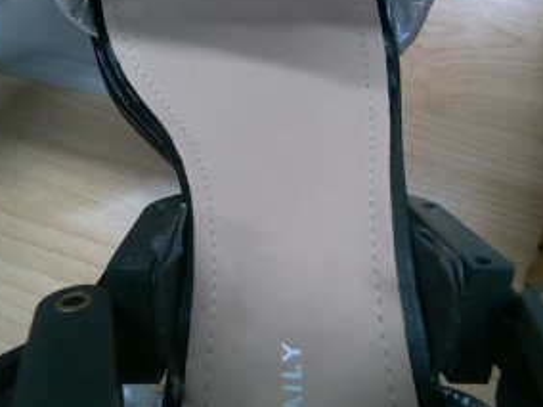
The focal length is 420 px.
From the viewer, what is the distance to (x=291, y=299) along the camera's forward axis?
3.09 inches

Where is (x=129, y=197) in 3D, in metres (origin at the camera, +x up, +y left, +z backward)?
(0.003, 0.067, -0.193)

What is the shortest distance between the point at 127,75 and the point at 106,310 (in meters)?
0.055

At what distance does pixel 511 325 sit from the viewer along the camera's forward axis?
6.7cm

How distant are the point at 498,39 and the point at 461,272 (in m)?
0.172

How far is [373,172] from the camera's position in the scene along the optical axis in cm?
8.5

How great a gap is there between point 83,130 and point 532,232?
0.209 meters

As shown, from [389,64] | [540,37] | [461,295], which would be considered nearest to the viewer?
[461,295]

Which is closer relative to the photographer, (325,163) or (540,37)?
(325,163)

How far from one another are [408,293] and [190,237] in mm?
43

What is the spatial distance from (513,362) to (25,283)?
0.191 m

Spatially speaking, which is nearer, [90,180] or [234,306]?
[234,306]

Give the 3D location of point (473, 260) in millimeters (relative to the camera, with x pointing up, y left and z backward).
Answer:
(-9, -33, -69)

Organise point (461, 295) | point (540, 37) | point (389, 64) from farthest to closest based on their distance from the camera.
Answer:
1. point (540, 37)
2. point (389, 64)
3. point (461, 295)

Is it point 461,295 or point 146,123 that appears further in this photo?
point 146,123

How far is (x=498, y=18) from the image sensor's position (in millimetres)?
202

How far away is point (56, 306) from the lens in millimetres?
63

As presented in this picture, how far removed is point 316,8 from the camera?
93 mm

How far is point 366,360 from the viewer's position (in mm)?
75

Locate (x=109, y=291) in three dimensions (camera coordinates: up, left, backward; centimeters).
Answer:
(-1.4, 2.6, -6.7)

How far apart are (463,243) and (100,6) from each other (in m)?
0.093

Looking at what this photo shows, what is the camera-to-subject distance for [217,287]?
80 millimetres

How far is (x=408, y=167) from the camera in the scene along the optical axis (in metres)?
0.182
